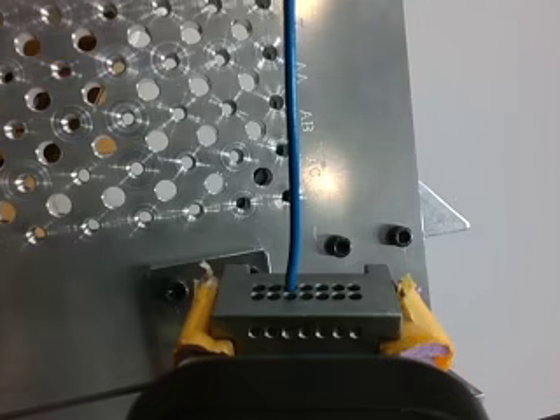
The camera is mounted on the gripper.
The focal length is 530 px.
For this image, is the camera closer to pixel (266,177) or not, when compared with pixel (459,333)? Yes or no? yes
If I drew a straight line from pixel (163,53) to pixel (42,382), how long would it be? 13.9 cm
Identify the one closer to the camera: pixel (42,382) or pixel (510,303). pixel (42,382)
